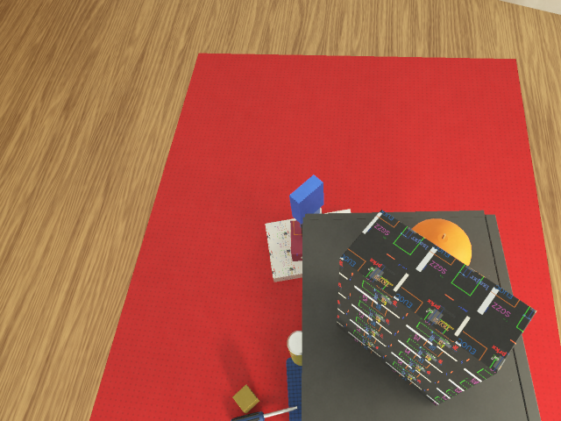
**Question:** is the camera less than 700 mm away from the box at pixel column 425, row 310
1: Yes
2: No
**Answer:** 1: Yes

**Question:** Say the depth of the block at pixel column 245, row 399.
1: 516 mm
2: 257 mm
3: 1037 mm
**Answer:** 3: 1037 mm

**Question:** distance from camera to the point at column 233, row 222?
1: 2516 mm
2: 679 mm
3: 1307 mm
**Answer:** 3: 1307 mm

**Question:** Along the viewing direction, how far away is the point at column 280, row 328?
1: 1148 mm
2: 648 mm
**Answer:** 1: 1148 mm

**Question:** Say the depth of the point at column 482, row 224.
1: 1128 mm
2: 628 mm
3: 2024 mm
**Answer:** 2: 628 mm

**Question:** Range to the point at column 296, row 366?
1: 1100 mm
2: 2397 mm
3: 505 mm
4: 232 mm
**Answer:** 1: 1100 mm

